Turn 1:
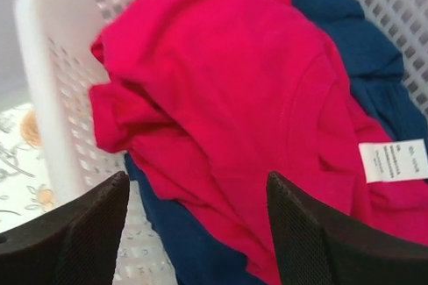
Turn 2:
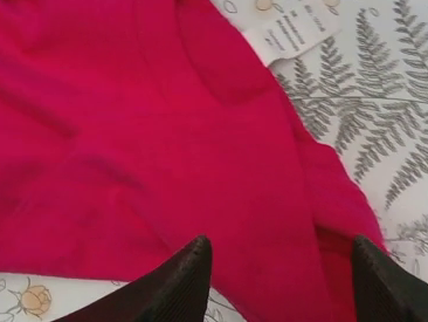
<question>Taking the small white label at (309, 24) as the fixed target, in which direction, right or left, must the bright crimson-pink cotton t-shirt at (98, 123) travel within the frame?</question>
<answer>right</answer>
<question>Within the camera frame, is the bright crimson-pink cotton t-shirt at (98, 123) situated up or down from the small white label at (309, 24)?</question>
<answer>down</answer>
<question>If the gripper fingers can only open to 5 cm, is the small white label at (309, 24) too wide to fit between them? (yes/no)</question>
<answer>no</answer>
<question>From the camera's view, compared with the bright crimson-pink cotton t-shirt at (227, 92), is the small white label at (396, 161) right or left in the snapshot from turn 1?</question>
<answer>right</answer>
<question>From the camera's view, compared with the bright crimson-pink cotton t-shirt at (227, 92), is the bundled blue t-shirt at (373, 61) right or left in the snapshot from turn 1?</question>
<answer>right</answer>
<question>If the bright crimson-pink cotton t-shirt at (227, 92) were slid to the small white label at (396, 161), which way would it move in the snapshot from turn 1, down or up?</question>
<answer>down</answer>
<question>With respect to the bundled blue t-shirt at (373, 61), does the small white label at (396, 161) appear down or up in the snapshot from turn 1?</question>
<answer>down</answer>
